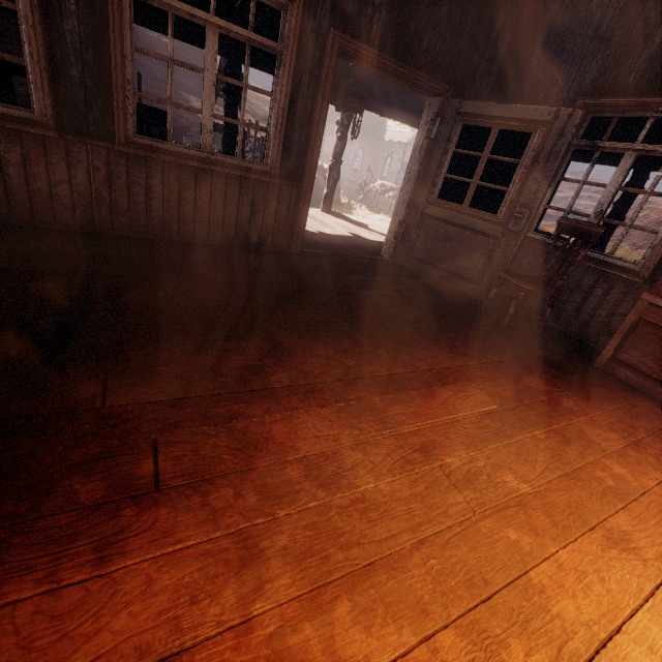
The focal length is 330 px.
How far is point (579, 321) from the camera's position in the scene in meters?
3.92

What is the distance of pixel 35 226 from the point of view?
311 cm

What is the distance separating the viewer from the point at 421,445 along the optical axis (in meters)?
1.71

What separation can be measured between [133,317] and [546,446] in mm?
2668

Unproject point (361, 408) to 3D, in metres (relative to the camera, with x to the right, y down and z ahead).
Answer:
(0.17, 0.43, 1.85)

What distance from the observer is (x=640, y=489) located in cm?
180

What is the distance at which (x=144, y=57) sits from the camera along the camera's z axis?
1879 inches

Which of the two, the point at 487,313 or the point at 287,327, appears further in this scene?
the point at 487,313

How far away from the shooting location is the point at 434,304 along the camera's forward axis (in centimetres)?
383

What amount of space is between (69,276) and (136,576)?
227 centimetres

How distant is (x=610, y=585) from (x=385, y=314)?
2.30 m

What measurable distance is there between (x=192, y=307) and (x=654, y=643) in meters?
2.77

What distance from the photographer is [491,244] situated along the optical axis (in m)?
4.12

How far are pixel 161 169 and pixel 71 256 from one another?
1.24m

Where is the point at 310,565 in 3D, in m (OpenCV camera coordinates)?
(-0.07, 0.77, 1.09)

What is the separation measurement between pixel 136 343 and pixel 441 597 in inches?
73.8

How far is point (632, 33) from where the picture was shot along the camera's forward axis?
347 centimetres

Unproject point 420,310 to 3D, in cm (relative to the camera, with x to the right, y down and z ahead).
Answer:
(95, -22, 353)

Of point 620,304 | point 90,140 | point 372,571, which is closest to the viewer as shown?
point 372,571

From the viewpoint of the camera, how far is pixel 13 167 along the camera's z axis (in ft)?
9.34

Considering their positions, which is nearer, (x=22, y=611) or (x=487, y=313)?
(x=22, y=611)

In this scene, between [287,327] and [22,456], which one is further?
[287,327]

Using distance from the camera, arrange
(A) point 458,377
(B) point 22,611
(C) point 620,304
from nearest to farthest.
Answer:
1. (B) point 22,611
2. (A) point 458,377
3. (C) point 620,304
